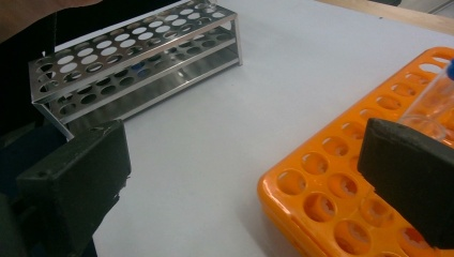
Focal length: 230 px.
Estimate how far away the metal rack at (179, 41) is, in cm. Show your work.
Real size: about 24.1 cm
Edge pixels: (36, 106), (238, 29)
Size in the image = sqrt((238 - 36)^2 + (106 - 29)^2) = 216 px
Distance from the camera = focal length * real size / size in the image = 230 * 24.1 / 216 = 25.7 cm
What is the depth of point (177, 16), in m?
0.308
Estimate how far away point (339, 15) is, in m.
0.408
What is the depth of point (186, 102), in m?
0.299
